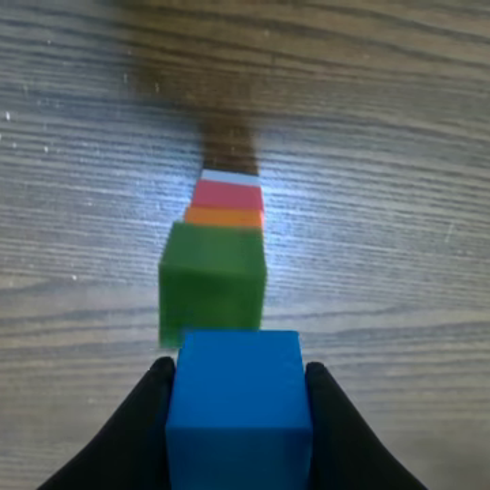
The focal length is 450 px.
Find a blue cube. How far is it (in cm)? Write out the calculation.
Pixel: (238, 433)
Endpoints: (170, 410), (308, 410)
Size in pixels = 308 − 170 = 138 px
Physical size ≈ 2.4 cm
Distance = focal length × physical size ÷ size in pixels = 450 × 2.4 ÷ 138 = 7.8 cm
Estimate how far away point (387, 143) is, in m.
0.196
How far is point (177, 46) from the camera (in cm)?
18.0
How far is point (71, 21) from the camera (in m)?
0.176
